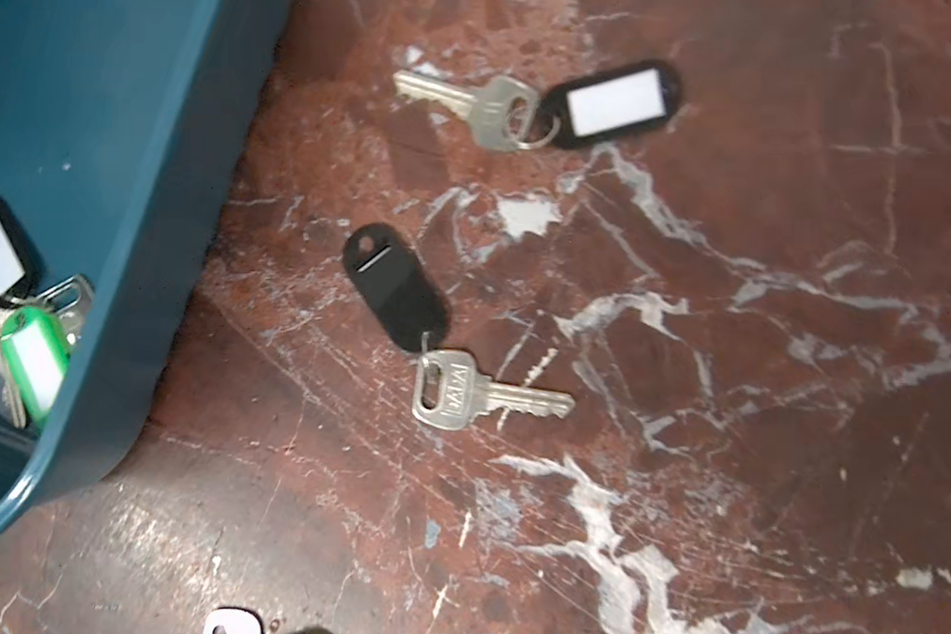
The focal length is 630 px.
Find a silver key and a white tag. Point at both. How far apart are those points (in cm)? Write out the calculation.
Silver key: at (471, 393), depth ≈ 21.6 cm
White tag: at (615, 103), depth ≈ 21.6 cm
Offset in the image plane ≈ 10.5 cm
Depth offset = 21.6 − 21.6 = 0.0 cm
Straight-line distance = √(offset in the image plane² + depth offset²) = √(10.5² + 0.0²) = 10.5 cm
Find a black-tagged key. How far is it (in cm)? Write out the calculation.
Position in the image: (384, 268)
Edge pixels: (358, 229), (435, 348)
Span in the image = √((435 − 358)² + (348 − 229)²) = 142 px
True span ≈ 4.9 cm
Distance = focal length × true span ÷ span in the image = 630 × 4.9 ÷ 142 = 21.7 cm
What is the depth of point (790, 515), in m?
0.198
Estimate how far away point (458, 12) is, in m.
0.234
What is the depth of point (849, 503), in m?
0.196
